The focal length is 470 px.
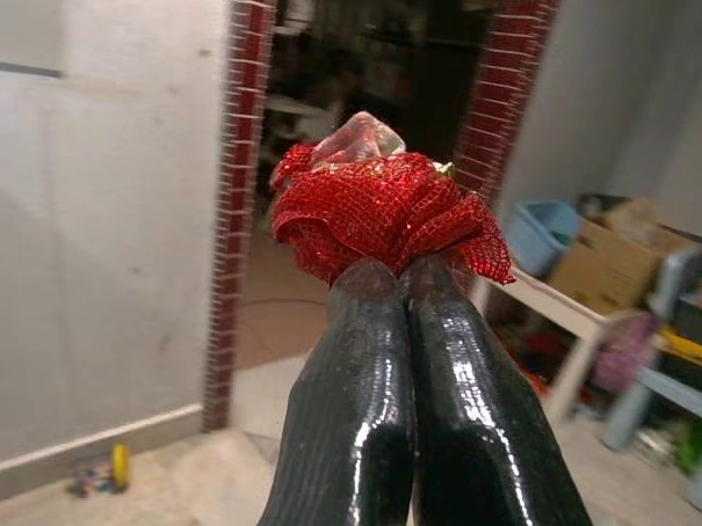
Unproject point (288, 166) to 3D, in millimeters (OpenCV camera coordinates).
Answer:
(-17, -27, 131)

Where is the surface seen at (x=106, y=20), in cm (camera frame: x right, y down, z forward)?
(-41.1, -40.8, 77.7)

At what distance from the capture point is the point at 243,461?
1137mm

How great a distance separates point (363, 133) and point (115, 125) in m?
0.858

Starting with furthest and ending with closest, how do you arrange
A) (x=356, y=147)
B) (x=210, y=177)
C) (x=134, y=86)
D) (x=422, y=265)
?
(x=210, y=177), (x=134, y=86), (x=356, y=147), (x=422, y=265)

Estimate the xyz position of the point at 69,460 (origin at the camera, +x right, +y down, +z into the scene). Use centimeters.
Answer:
(-59.0, 41.4, 99.1)

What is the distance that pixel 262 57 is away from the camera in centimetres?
91.2

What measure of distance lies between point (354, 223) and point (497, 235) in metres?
0.035

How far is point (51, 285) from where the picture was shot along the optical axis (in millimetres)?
871

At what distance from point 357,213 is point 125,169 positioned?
89.0cm

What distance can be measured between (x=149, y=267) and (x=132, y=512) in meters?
0.504

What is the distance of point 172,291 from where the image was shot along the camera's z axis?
3.297 feet

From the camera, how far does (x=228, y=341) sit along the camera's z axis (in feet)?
3.644

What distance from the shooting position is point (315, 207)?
0.112 meters

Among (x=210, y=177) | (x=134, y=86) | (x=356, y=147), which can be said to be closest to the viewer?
(x=356, y=147)

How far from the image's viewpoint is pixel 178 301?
40.26 inches

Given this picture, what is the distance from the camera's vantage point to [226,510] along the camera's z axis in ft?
3.328

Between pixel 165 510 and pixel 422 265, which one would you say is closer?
pixel 422 265

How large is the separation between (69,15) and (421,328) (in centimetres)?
91.6

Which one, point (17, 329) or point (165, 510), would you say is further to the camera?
point (165, 510)

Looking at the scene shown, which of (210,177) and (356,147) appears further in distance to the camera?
(210,177)

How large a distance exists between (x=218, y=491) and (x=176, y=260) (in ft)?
1.717

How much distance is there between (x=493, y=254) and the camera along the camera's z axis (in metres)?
0.114
